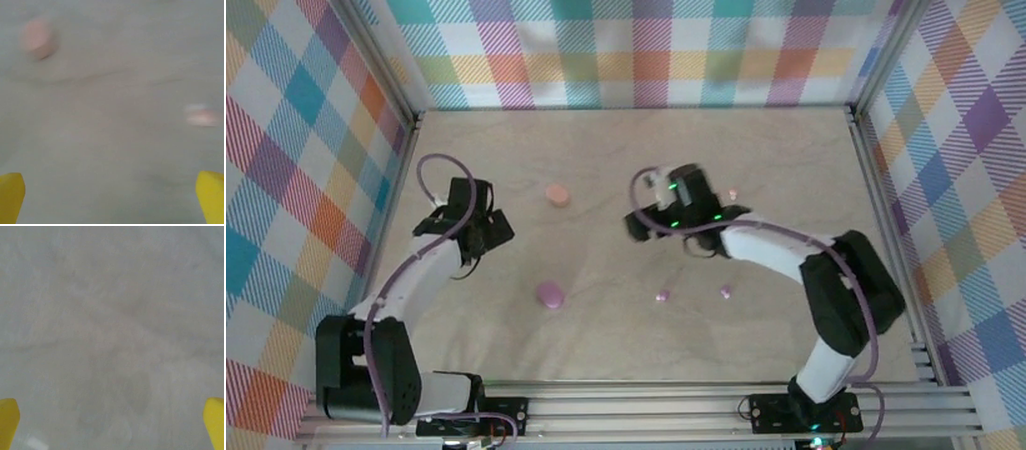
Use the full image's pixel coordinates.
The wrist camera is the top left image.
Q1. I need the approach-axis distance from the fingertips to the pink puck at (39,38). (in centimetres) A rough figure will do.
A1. Depth-wise, along the approach, the pink puck at (39,38) lies in front of the fingers by 20cm.

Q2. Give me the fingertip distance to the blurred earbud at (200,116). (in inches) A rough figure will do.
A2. The distance separating the blurred earbud at (200,116) from the fingertips is 5in.

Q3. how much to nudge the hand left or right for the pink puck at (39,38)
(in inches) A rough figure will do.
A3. The sideways correction needed to align the end effector with the pink puck at (39,38) is 4in to the left.

